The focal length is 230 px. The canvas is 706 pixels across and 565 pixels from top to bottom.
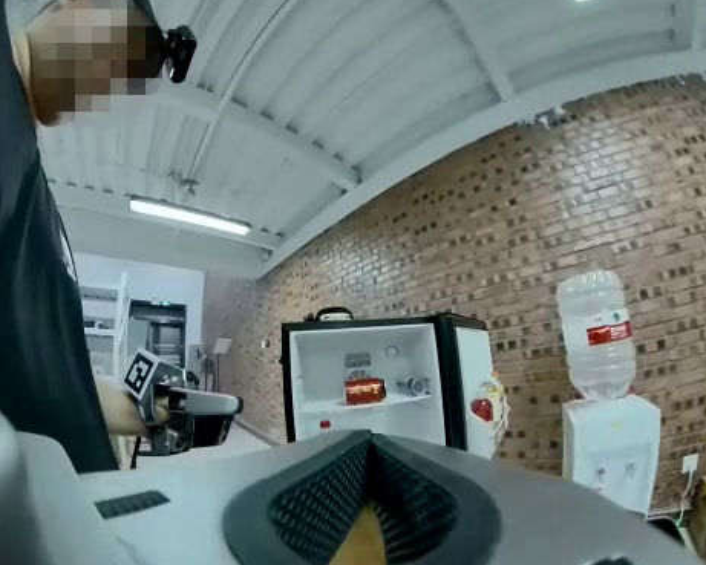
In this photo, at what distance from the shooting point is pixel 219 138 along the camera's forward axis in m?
1.788

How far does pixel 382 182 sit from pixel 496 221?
1096 mm

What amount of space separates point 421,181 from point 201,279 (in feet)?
17.757

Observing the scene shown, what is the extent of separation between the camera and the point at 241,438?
9.251ft

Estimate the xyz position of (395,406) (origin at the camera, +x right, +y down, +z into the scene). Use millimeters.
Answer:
(144, 425, 712)

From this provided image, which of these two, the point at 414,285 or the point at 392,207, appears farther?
the point at 392,207

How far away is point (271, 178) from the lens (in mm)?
2337

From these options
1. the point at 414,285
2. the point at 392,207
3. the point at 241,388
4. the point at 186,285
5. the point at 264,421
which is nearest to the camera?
the point at 414,285

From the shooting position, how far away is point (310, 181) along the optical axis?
2426 mm

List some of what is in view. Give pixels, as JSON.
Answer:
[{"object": "fridge", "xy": [388, 375]}]

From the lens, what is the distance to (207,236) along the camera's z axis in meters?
3.062

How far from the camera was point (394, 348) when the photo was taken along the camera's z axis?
784 millimetres

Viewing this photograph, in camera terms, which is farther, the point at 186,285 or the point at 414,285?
the point at 186,285

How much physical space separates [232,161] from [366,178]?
132.2cm

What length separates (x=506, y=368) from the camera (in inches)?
40.32

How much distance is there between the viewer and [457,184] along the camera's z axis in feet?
4.818

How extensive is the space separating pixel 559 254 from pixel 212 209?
3351 millimetres

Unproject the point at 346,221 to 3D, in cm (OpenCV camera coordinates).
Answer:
(-6.3, -59.9, 226.3)
